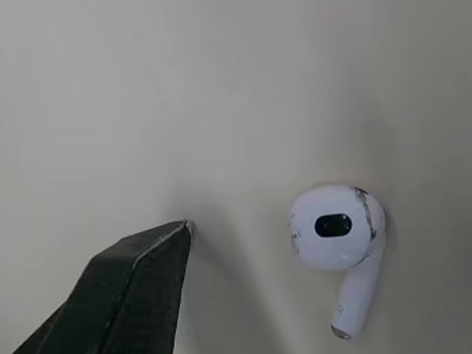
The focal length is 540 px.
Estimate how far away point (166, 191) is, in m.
0.101
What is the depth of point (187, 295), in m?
0.106
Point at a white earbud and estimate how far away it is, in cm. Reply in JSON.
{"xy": [335, 221], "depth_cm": 9.6}
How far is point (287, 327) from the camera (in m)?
0.108
